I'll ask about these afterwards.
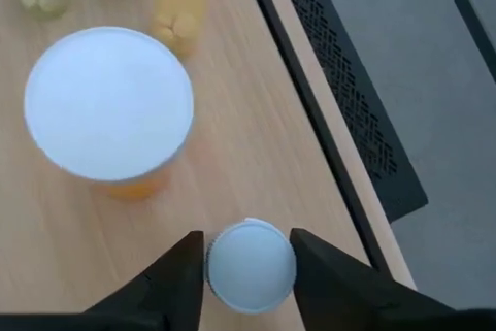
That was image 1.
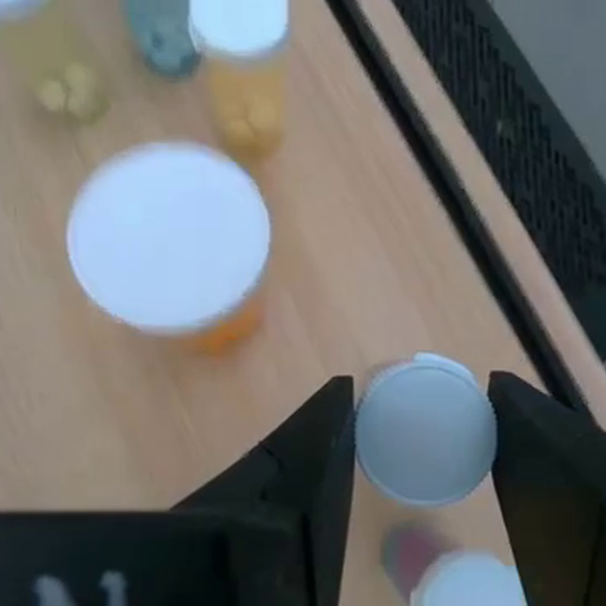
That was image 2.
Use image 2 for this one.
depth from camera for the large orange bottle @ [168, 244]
Approximately 0.122 metres.

